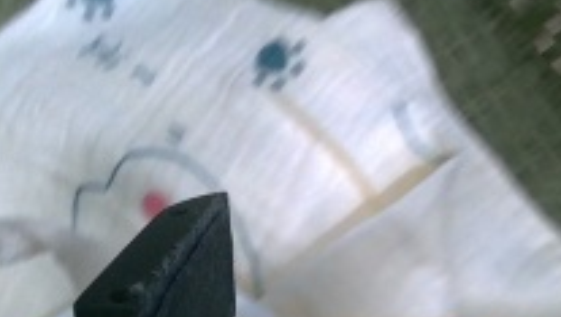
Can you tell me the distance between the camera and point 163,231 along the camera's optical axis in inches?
3.48

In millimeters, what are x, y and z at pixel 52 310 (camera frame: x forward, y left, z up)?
(163, 59, -40)

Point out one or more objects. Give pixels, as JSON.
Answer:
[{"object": "white cloth", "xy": [242, 264]}]

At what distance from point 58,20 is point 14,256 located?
0.232ft

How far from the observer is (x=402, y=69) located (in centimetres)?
17.8

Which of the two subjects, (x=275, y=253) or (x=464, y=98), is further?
(x=464, y=98)

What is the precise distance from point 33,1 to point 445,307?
0.157 m

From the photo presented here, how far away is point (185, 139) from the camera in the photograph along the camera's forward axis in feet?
0.526

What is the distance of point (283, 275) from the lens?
0.491ft

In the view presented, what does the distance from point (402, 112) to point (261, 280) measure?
0.196 ft

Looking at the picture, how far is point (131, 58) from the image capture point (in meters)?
0.176

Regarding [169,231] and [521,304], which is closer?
[169,231]

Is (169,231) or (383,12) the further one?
(383,12)

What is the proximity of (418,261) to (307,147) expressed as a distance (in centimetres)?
4.2

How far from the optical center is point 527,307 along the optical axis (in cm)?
17.3

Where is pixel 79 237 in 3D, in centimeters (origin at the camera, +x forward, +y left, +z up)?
(16.3, 5.2, -2.1)

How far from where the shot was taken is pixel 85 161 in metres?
0.165

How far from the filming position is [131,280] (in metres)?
0.074
